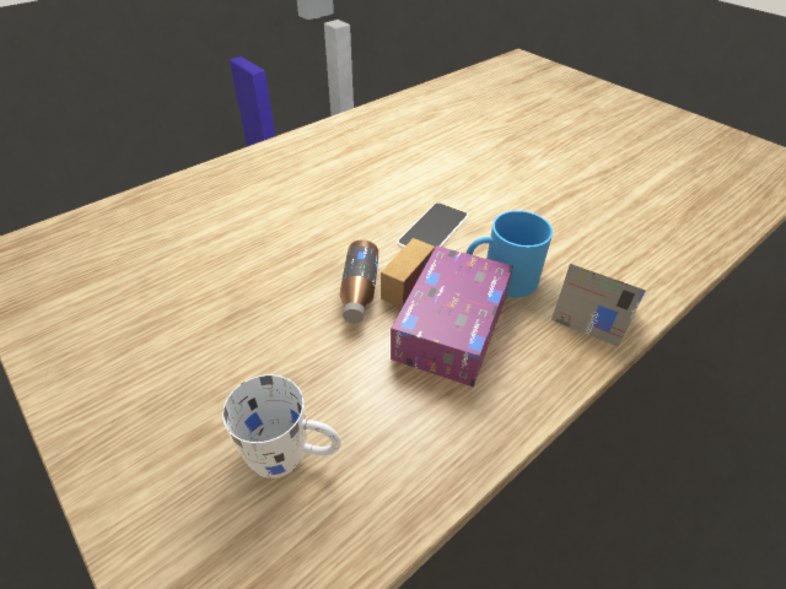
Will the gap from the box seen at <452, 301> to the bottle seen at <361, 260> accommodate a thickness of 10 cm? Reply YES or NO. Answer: NO
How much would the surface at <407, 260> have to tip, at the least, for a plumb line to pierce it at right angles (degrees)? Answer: 0
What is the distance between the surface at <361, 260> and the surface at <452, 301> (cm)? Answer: 16
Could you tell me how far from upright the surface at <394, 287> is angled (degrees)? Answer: 0
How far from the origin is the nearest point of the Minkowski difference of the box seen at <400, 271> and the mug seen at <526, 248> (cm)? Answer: 5
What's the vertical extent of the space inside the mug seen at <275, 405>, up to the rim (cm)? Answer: 9
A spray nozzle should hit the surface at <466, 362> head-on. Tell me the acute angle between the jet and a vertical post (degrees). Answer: 90
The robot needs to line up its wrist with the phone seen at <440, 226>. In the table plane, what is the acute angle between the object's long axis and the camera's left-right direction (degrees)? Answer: 57
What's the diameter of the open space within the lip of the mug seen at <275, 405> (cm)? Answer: 8
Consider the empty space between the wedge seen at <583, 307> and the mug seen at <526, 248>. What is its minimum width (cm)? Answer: 4
